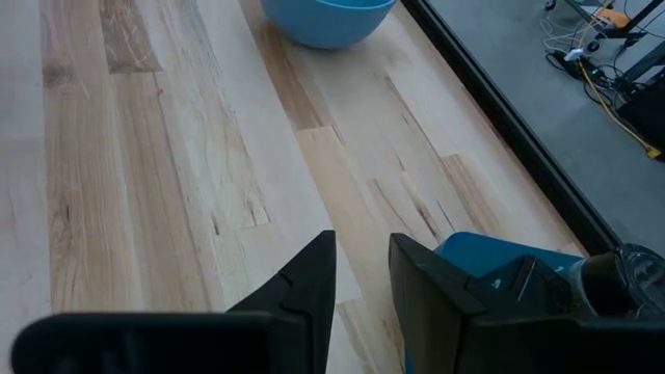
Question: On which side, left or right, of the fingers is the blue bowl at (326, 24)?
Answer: Left.

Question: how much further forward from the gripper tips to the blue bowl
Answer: Roughly 9.6 in.

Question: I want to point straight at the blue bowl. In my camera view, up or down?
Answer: Up.

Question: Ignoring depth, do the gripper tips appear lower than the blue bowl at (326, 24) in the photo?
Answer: Yes.

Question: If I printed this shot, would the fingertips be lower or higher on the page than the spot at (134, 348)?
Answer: Higher.

